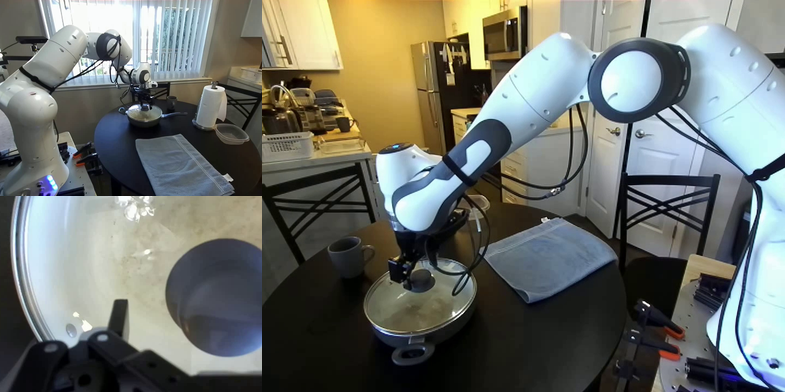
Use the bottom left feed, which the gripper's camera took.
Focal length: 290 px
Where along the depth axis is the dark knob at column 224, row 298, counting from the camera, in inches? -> 5.4
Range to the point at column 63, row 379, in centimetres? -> 10.8
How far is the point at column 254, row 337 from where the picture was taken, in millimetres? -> 139
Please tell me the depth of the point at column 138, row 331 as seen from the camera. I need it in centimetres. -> 28.8
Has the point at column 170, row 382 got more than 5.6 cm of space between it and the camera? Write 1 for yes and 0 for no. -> 1
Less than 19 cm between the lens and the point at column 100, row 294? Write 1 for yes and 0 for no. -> 0
